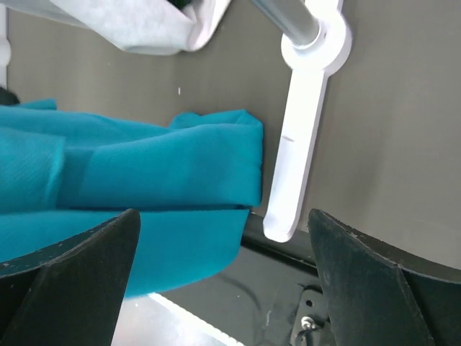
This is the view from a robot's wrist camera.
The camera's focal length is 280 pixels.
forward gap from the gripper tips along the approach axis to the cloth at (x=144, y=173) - 0.050 meters
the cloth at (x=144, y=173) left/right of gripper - left
